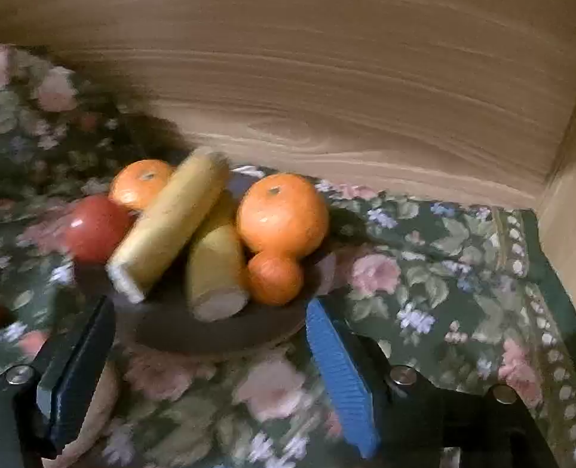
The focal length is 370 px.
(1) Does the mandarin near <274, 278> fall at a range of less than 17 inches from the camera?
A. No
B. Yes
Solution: B
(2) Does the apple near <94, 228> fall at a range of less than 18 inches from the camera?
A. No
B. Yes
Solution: B
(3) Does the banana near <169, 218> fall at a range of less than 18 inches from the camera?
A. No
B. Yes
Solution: B
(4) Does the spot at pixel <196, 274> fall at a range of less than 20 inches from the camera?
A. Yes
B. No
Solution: A
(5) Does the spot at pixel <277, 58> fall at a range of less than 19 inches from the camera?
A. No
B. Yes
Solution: B
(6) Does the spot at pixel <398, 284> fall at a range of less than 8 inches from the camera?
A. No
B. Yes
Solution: A
